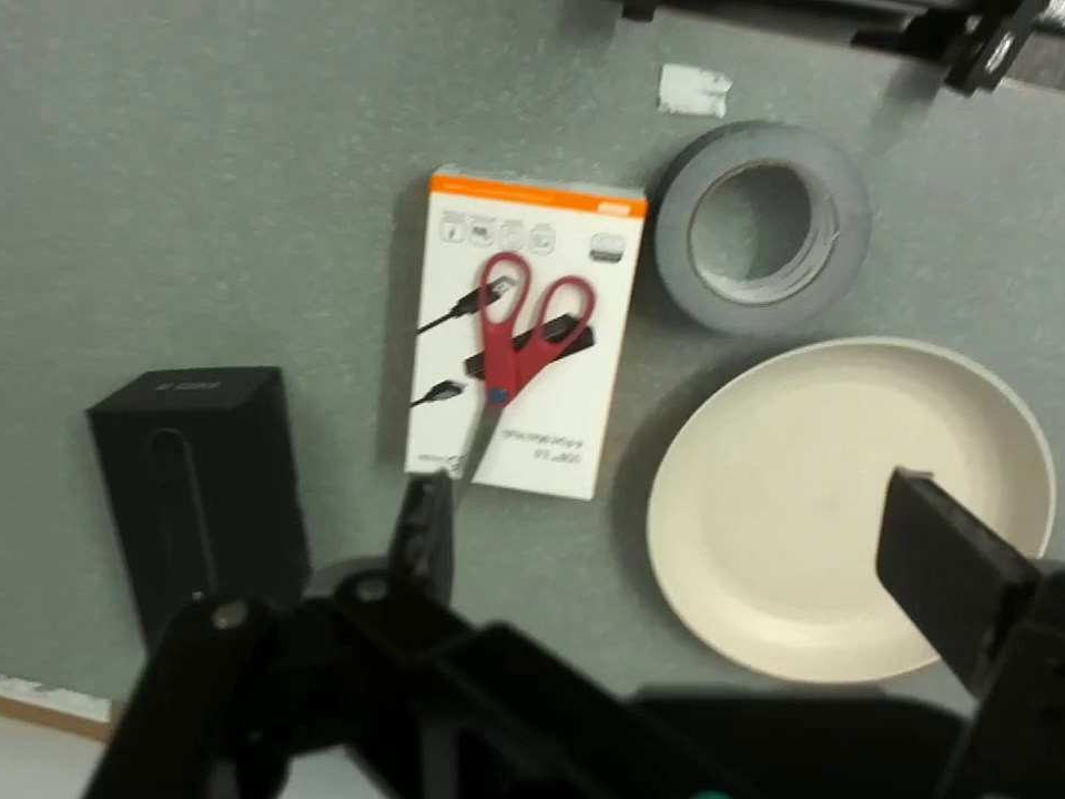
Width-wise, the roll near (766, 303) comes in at 12 centimetres.
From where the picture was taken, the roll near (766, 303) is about 48 centimetres away.
